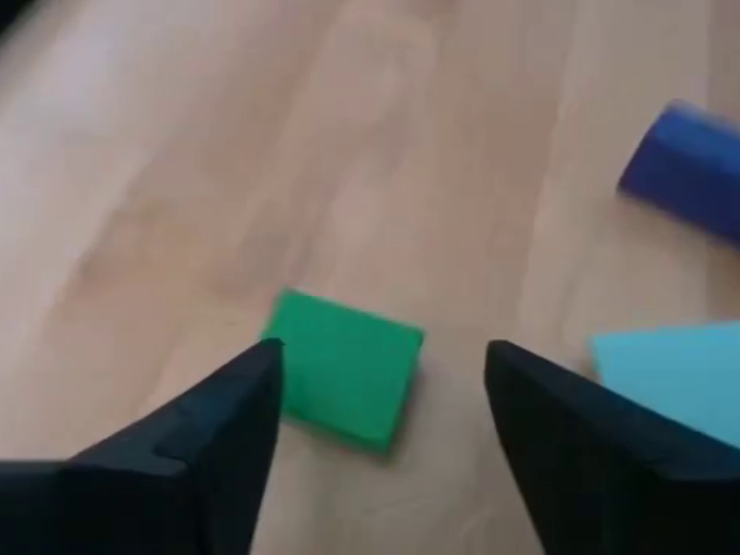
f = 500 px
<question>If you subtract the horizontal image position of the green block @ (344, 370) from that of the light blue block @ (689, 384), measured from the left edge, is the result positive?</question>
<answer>yes</answer>
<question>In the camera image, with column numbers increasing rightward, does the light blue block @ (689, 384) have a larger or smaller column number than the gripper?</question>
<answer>larger</answer>
